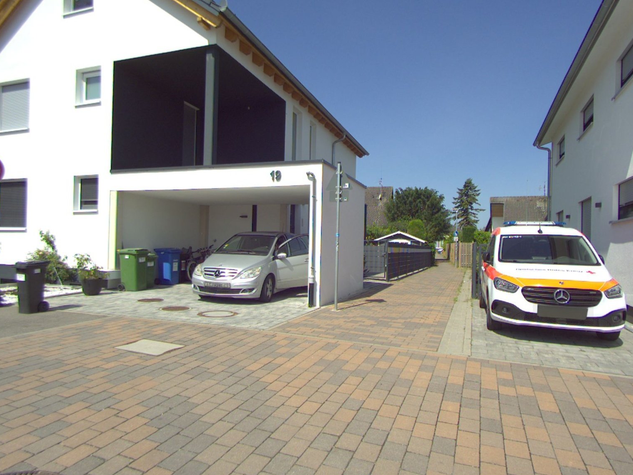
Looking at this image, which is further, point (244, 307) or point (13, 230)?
point (13, 230)

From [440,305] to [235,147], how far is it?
8.77 metres

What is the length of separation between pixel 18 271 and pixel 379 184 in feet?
175

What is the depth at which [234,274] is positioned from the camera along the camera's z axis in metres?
8.62

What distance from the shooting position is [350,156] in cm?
2228

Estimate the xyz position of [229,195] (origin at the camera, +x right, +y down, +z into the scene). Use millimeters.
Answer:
(-2573, -1189, 12051)

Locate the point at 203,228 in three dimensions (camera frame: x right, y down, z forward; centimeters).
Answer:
(-408, -32, 1460)

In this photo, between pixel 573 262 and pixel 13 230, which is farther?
pixel 13 230

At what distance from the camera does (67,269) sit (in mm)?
11056

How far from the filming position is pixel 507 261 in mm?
6703

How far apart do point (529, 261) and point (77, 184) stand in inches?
441

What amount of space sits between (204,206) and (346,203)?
5.99m

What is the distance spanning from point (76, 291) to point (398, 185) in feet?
124

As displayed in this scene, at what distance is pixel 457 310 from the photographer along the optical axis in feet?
29.0

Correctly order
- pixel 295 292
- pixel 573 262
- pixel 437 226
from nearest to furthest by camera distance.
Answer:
pixel 573 262
pixel 295 292
pixel 437 226

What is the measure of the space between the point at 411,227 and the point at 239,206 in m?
22.0

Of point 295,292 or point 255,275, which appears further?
point 295,292

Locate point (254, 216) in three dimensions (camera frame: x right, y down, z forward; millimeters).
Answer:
(-2139, -689, 14031)

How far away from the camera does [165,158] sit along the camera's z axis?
1288 cm

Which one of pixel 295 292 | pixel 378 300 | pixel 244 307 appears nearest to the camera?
pixel 244 307

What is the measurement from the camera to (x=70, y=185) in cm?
1121

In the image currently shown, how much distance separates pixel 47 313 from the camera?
7048mm

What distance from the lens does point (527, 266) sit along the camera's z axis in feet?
20.8
